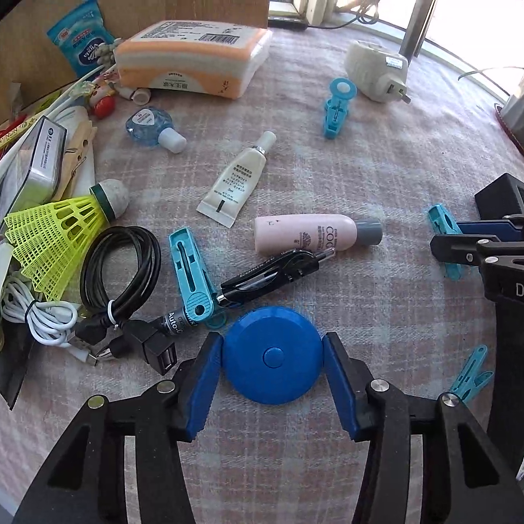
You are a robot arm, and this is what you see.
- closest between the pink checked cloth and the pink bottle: the pink bottle
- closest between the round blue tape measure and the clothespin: the round blue tape measure
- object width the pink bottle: 0.02 meters
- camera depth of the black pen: 0.11 meters
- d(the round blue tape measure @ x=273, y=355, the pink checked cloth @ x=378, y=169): 0.14 meters
